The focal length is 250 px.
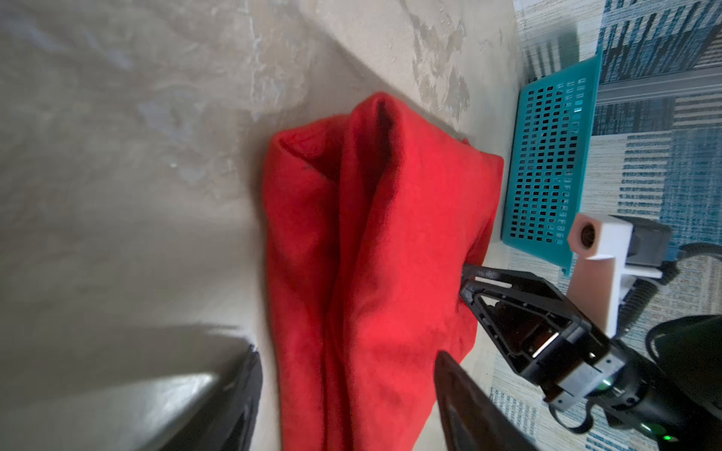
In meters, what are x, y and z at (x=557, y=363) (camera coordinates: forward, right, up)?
(0.200, 0.167, -0.108)

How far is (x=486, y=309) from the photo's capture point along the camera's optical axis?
225 mm

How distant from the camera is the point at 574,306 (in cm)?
22.1

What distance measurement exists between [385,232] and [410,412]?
0.106 meters

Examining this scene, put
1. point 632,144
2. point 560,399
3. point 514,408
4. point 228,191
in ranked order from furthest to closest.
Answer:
point 514,408 > point 632,144 > point 560,399 > point 228,191

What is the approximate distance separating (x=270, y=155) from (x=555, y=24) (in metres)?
0.577

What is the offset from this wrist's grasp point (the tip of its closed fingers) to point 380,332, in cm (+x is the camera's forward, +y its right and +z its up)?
(2.0, 1.6, 0.3)

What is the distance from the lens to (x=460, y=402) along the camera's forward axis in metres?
0.077

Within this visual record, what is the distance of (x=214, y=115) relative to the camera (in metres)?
0.077

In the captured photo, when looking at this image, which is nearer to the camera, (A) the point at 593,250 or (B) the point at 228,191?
(B) the point at 228,191

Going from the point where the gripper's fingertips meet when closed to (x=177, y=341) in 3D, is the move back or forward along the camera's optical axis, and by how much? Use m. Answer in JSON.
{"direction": "back", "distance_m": 0.018}

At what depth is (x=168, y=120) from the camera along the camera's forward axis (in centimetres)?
6.8

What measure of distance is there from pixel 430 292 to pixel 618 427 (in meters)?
0.233

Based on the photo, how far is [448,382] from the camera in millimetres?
85

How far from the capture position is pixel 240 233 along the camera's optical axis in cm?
8.7

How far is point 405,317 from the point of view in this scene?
131 millimetres

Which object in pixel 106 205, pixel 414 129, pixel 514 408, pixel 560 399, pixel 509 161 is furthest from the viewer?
pixel 514 408

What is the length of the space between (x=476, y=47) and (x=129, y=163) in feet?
1.022

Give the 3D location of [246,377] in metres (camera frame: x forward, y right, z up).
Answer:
(0.076, -0.030, -0.045)

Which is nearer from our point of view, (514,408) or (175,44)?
(175,44)

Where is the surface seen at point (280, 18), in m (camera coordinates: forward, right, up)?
(0.090, -0.023, 0.066)

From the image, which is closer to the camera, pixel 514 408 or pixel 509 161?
pixel 509 161

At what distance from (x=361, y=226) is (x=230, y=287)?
52 millimetres

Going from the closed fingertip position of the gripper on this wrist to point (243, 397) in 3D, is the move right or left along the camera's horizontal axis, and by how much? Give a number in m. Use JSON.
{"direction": "left", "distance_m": 0.028}

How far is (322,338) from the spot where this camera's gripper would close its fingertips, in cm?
1.7

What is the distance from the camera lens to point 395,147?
0.100 metres

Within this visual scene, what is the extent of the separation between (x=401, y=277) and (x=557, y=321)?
0.543 feet
